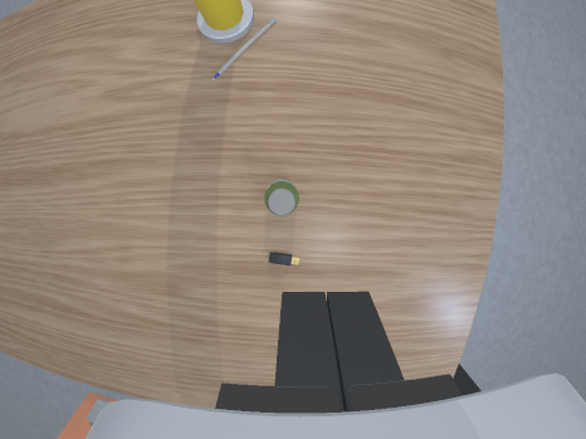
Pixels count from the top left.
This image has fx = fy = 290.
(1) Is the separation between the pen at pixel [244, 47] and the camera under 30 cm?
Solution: no
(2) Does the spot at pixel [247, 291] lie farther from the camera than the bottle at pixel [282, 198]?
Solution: yes
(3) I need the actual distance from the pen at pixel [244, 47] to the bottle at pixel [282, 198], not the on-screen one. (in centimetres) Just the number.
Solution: 25.7
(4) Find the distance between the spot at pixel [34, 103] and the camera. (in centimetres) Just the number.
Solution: 39.1
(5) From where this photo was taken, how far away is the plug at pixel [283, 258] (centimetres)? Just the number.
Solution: 45.6
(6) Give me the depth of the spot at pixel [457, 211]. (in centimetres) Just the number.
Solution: 46.0
